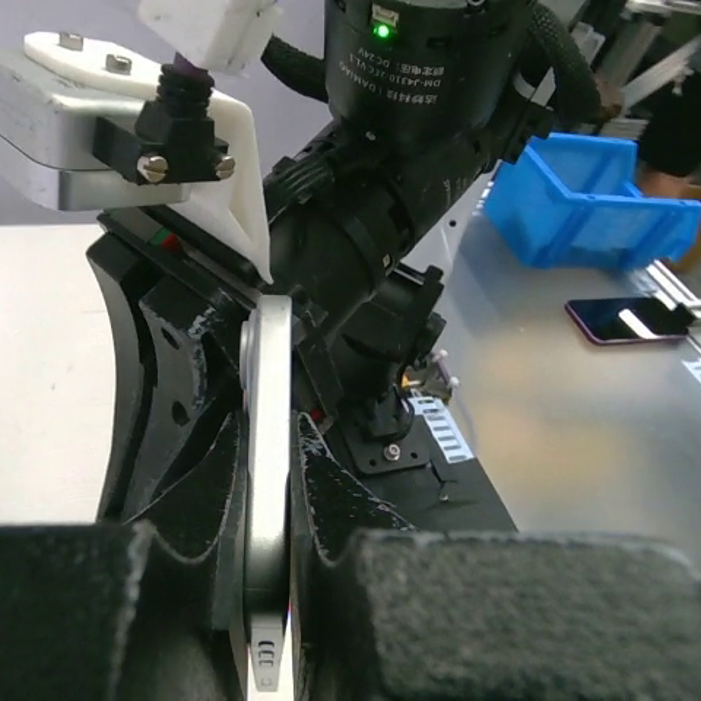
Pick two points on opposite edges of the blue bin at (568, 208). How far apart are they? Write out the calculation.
Real size ~ 17.5 cm
Edges: (593, 266), (596, 137)
Size in the image = sqrt((596 - 593)**2 + (266 - 137)**2) = 129 px
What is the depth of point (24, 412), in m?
0.45
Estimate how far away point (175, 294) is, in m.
0.16
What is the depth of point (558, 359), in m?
0.62
